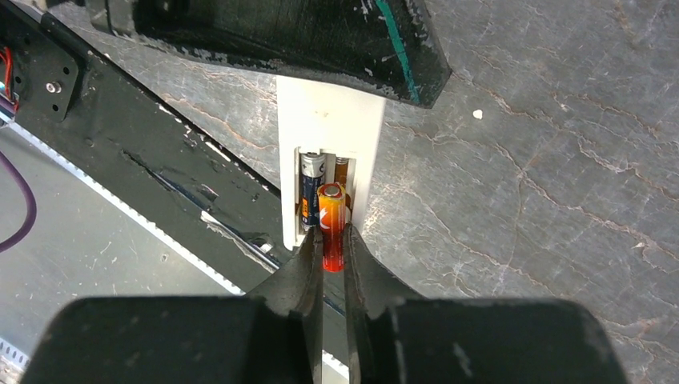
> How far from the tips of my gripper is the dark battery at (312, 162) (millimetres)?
About 37 millimetres.
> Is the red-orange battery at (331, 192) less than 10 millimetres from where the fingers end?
no
